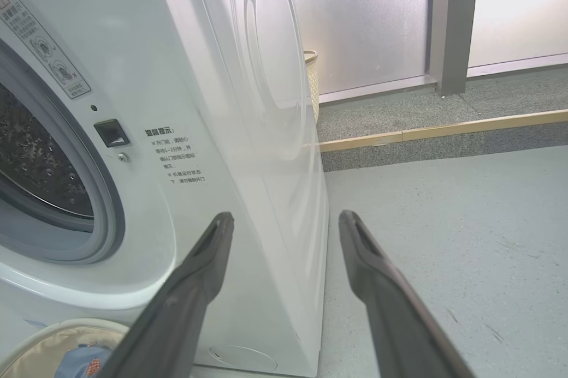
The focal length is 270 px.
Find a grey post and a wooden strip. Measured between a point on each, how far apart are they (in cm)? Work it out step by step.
Grey post: at (450, 40), depth ≈ 88.4 cm
Wooden strip: at (473, 126), depth ≈ 81.6 cm
Offset in the image plane ≈ 30.9 cm
Depth offset = 88.4 - 81.6 = 6.8 cm
Total distance = √(offset in the image plane² + depth offset²) = √(30.9² + 6.8²) = 31.6 cm
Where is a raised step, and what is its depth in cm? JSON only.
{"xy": [539, 89], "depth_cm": 86.6}
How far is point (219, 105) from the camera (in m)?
0.194
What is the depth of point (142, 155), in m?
0.229
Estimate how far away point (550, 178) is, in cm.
71.1
